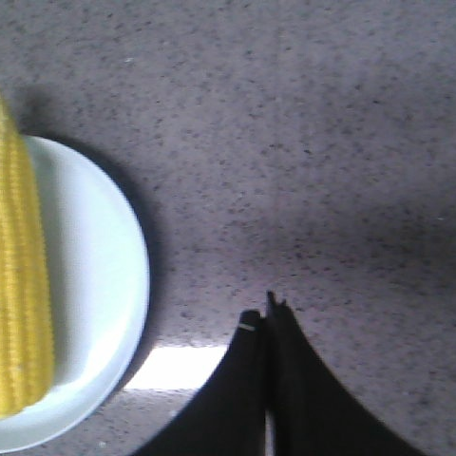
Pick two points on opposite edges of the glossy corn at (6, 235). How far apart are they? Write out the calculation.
Physical span ≈ 16.7 cm
Endpoints: (6, 106), (6, 415)
Apparent span = 415 − 106 = 309 px
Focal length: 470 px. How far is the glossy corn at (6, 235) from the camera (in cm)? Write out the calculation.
Depth = focal length × physical span / apparent span = 470 × 16.7 / 309 = 25.4 cm
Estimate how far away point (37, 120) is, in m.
0.305
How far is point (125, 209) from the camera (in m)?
0.272
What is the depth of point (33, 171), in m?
0.270
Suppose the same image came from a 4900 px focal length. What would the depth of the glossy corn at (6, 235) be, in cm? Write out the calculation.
Depth = focal length × physical span / apparent span = 4900 × 16.7 / 309 = 264.8 cm
